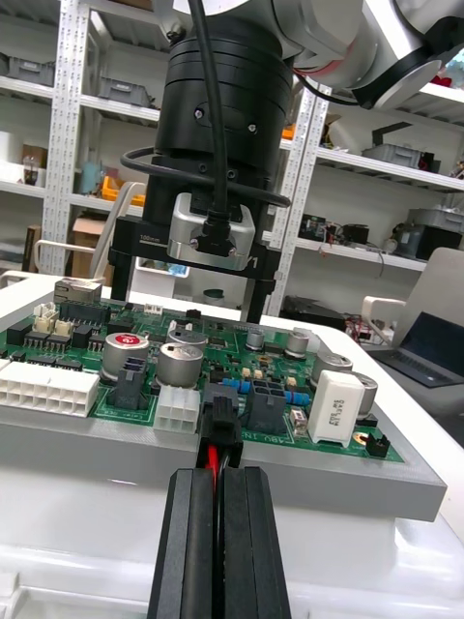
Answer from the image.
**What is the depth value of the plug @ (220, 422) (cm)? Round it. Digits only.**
12

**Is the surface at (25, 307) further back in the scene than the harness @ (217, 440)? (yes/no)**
Yes

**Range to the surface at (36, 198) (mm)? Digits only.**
2573

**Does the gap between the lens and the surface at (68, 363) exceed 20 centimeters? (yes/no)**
No

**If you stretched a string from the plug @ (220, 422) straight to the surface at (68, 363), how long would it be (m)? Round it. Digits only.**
0.08

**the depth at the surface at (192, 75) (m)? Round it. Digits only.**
0.23

